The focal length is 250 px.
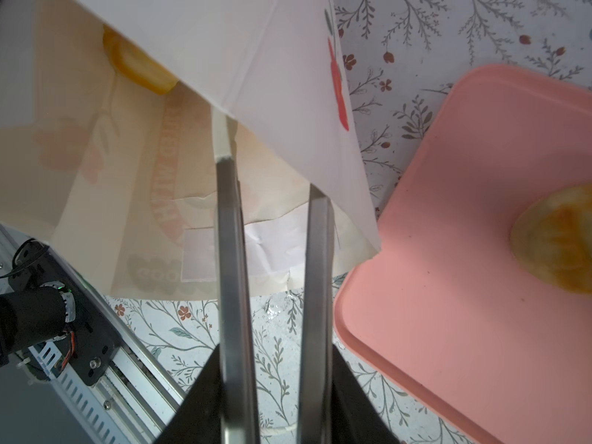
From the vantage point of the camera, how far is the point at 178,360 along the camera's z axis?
0.282 meters

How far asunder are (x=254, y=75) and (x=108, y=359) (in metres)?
0.369

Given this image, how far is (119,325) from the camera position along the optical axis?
0.978 feet

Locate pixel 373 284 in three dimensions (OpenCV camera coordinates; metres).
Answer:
(0.072, 0.055, 0.244)

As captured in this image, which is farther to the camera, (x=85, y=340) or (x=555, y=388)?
(x=85, y=340)

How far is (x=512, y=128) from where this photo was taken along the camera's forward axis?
0.228 meters

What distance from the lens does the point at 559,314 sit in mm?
219

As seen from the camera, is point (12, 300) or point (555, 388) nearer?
point (555, 388)

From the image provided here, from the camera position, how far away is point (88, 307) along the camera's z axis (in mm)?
299

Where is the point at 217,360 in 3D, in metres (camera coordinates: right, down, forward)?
(-0.025, 0.042, 0.079)

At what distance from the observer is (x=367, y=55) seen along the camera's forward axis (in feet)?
0.837

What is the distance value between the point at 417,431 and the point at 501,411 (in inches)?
2.73

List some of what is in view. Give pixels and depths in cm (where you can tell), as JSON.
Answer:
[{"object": "yellow fake bread", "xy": [135, 65]}, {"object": "tray", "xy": [463, 269], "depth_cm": 23.1}]

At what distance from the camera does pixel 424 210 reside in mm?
238

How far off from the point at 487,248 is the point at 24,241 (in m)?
0.569

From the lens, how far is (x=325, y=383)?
0.069 meters

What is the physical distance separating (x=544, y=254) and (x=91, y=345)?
1.507ft

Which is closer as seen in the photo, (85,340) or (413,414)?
(413,414)
